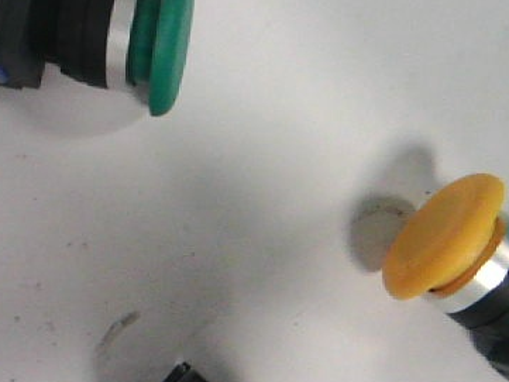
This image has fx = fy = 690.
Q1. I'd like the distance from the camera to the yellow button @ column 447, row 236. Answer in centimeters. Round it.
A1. Its depth is about 16 centimeters.

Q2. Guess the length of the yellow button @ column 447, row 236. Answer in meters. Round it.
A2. I make the yellow button @ column 447, row 236 about 0.04 meters.

